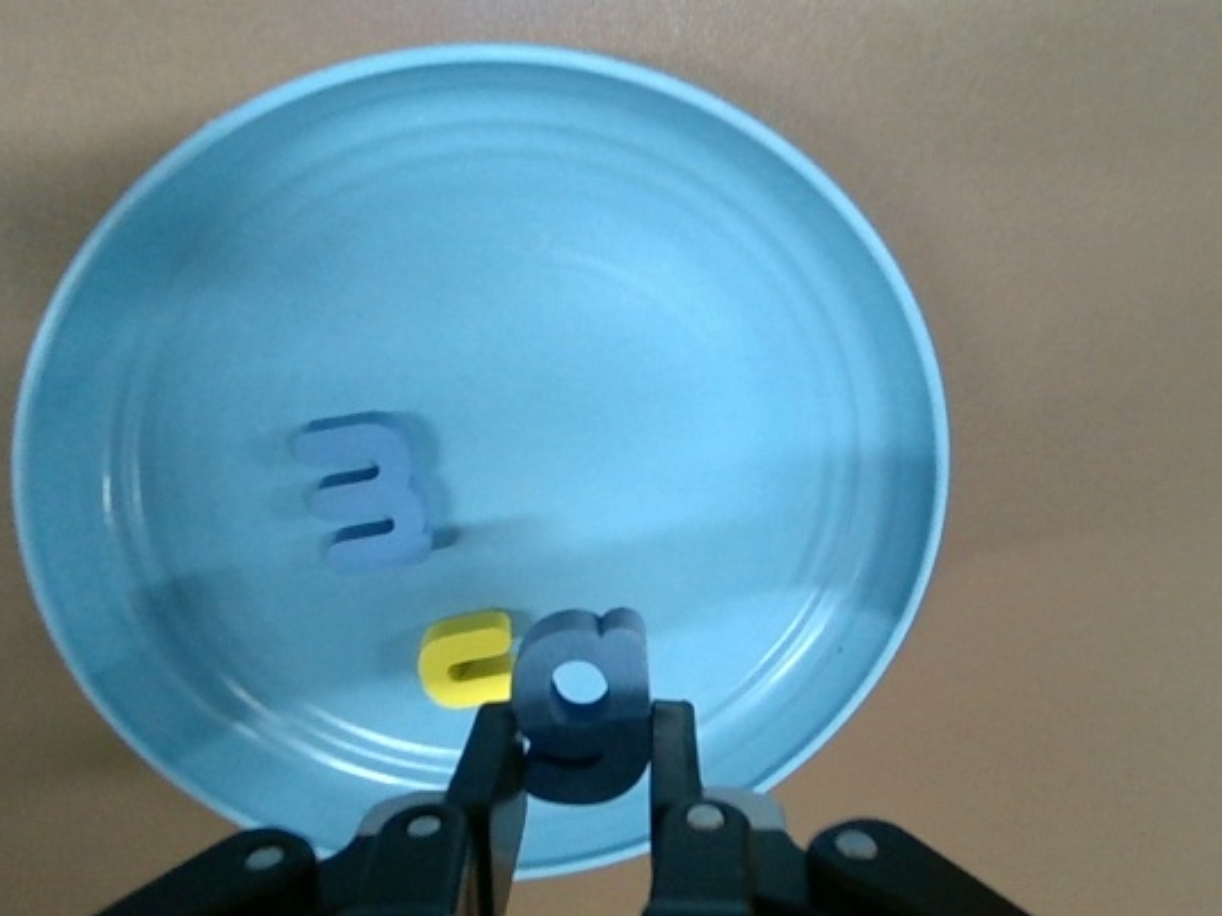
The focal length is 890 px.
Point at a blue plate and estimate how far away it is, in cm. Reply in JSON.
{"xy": [642, 346], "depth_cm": 20.1}
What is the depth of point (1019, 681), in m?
0.256
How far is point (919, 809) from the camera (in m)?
0.268
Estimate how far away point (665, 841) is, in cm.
11.2
